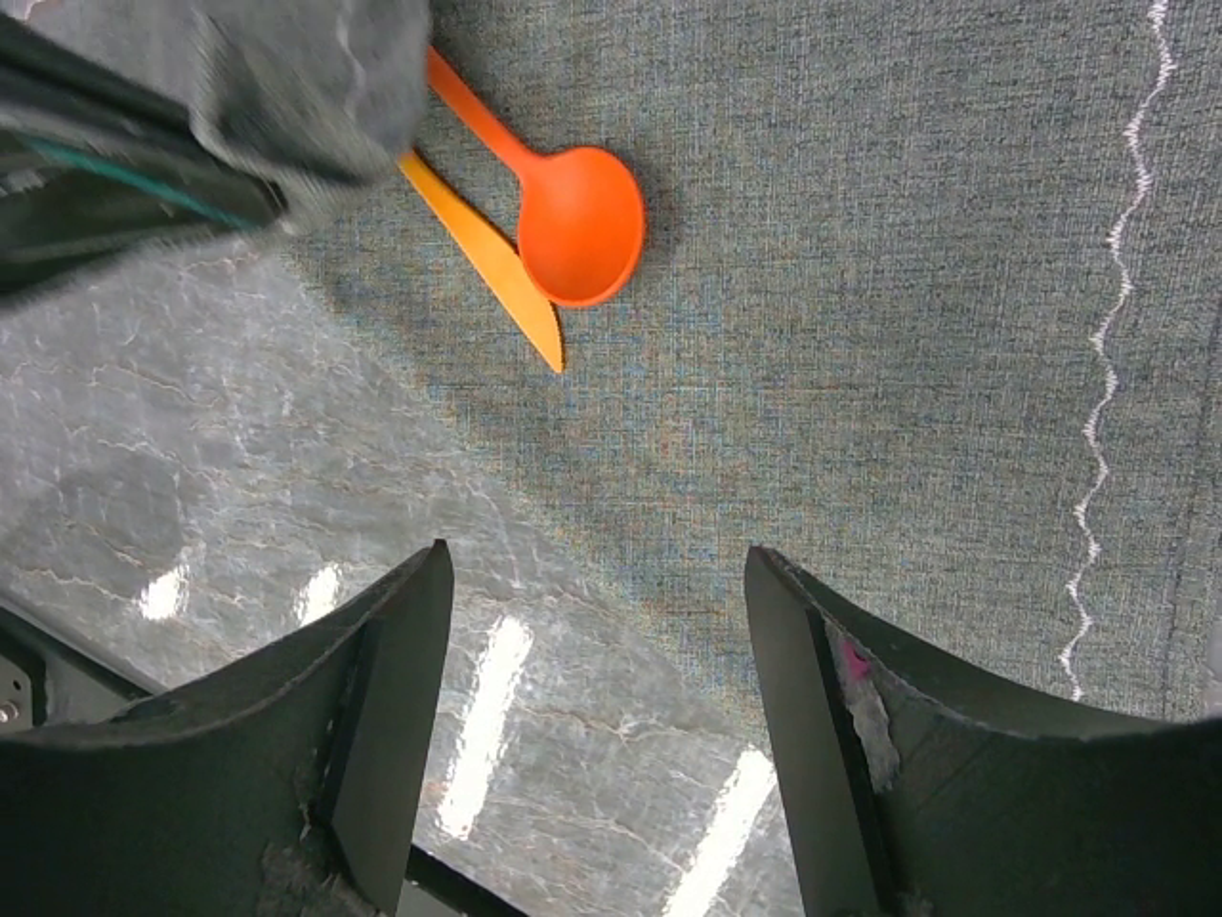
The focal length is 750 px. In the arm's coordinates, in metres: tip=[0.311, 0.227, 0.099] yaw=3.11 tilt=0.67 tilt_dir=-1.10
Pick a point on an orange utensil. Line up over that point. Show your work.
Orange utensil: pixel (583, 205)
Going straight down, the gripper lands at: (702, 451)
Error right in the picture ~ -0.032 m
Error up in the picture ~ 0.070 m
Picture right, in the arm's axes = (cos(yaw), sin(yaw)) = (cos(3.11), sin(3.11)) = (-1.000, 0.032)
Picture up, in the arm's axes = (-sin(yaw), cos(yaw)) = (-0.032, -1.000)
Move = error right * picture right + error up * picture up = -0.032 * (-1.000, 0.032) + 0.070 * (-0.032, -1.000) = (0.030, -0.071) m
Target = tip + move = (0.311, 0.227) + (0.030, -0.071) = (0.341, 0.156) m
Length of the move = sqrt(0.030**2 + (-0.071)**2) = 0.077 m
Already lined up (within 0.02 m)? 0.077 >= 0.02, so no
